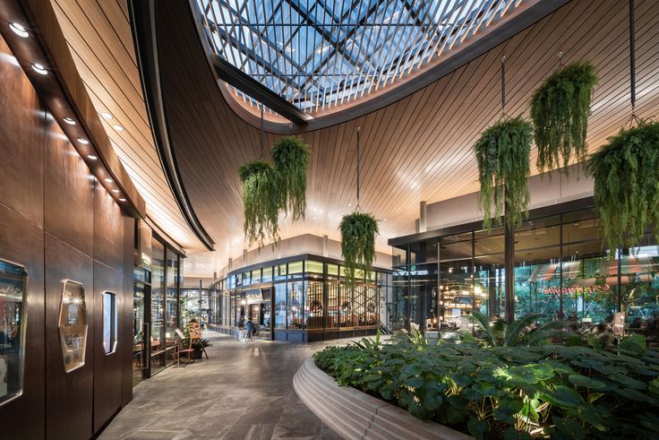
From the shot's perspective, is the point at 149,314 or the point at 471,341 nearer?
the point at 471,341

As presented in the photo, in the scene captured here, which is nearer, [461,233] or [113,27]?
[113,27]

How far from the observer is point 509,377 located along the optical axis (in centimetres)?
317

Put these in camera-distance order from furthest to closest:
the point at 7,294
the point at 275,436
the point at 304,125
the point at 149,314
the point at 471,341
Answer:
the point at 149,314 > the point at 304,125 > the point at 471,341 > the point at 275,436 > the point at 7,294

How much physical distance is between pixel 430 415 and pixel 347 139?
5790 millimetres

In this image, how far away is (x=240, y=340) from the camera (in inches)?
720

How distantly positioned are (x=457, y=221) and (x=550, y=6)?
864 cm

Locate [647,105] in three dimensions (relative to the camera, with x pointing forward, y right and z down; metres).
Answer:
(6.62, 5.88, -2.12)

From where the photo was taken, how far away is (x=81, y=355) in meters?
4.17

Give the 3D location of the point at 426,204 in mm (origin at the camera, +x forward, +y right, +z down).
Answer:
(13203, 3576, -560)

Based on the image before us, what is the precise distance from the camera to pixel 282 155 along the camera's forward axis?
5258mm

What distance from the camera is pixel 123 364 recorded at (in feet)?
20.2

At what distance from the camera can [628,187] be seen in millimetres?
3576

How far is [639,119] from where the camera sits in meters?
3.65

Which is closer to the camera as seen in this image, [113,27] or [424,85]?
[113,27]

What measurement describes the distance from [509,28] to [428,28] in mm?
1238

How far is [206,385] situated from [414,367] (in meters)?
5.60

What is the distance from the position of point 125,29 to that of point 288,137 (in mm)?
2662

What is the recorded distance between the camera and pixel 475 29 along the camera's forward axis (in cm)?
545

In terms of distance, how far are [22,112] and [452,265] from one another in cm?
1160

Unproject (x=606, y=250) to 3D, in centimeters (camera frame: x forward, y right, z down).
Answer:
(855, 660, 73)

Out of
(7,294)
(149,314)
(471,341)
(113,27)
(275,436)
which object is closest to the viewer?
(7,294)

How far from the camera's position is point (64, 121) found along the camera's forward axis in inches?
139
